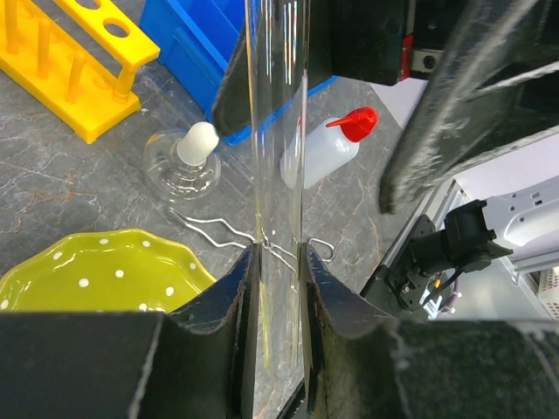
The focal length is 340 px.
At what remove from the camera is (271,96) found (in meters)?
0.10

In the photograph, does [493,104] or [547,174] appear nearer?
[493,104]

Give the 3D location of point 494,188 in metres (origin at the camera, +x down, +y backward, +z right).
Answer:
(-0.049, -0.759, 0.470)

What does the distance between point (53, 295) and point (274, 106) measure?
0.26 metres

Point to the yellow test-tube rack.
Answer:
(71, 52)

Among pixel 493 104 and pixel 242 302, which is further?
pixel 493 104

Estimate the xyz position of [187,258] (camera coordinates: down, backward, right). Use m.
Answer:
(0.047, -0.334, -0.095)

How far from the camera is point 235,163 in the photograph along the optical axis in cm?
44.0

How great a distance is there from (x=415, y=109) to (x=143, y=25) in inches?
16.91

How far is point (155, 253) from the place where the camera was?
0.33m

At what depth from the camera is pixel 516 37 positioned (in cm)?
9.6

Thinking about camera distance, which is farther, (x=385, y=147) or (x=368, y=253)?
(x=385, y=147)

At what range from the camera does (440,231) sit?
0.54 m

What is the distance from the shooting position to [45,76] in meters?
0.33

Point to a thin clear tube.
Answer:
(278, 131)

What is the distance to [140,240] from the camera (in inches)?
12.44

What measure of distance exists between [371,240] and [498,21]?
18.60 inches

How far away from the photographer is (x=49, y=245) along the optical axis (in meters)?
0.29

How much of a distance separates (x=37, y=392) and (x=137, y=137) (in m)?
0.39
